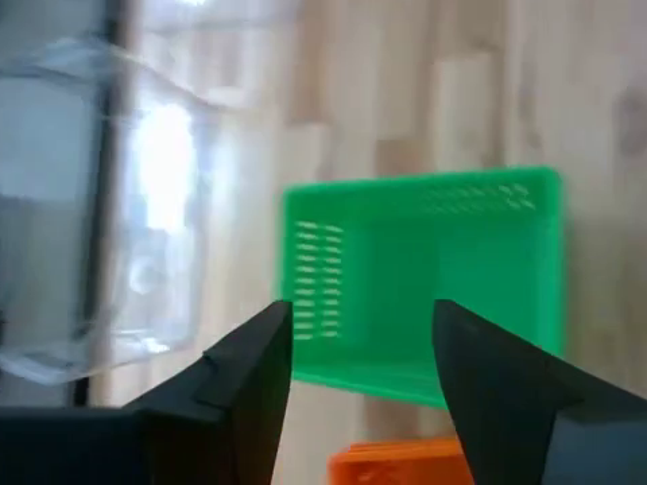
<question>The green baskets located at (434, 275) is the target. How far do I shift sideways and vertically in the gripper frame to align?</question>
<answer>Right by 0.060 m, down by 0.064 m.</answer>
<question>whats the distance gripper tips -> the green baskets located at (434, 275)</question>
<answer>~0.195 m.</answer>
